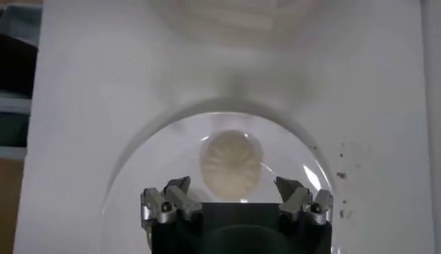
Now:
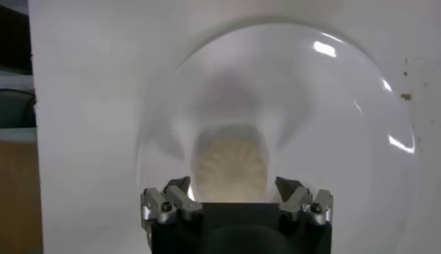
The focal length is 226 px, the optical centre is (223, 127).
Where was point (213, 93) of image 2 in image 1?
[174, 161]
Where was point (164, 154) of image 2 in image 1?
[126, 210]
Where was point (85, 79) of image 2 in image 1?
[69, 138]
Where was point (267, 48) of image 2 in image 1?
[223, 128]
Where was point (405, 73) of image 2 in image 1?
[341, 155]
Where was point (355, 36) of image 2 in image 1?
[300, 121]
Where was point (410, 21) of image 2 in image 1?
[347, 113]
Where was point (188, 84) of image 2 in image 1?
[153, 152]
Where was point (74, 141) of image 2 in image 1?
[52, 190]
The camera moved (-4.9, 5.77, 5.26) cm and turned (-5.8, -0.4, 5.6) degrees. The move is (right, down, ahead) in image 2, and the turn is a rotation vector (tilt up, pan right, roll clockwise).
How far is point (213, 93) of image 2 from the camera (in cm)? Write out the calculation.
Match in image 1: (174, 161)
Lens distortion: small
Without the rotation = (174, 161) rotated by (5.8, 0.4, -5.6) degrees = (179, 142)
Shift in y = 142 - 93 = 49 px
Pixels from centre = 142 - 127 = 15 px
Depth = (focal length · move down - pixels from centre · move ahead) / shift = (226 · 5.77 - 15 · 5.26) / 49 = (1304.02 - 78.9) / 49 = 1225.12 / 49 = 25.0 cm
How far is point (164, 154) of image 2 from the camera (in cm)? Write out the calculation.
Match in image 1: (126, 210)
Lens distortion: small
Without the rotation = (126, 210) rotated by (5.8, 0.4, -5.6) degrees = (138, 193)
Shift in y = 193 - 154 = 39 px
Pixels from centre = 193 - 127 = 66 px
Depth = (focal length · move down - pixels from centre · move ahead) / shift = (226 · 5.77 - 66 · 5.26) / 39 = (1304.02 - 347.16) / 39 = 956.86 / 39 = 24.5 cm
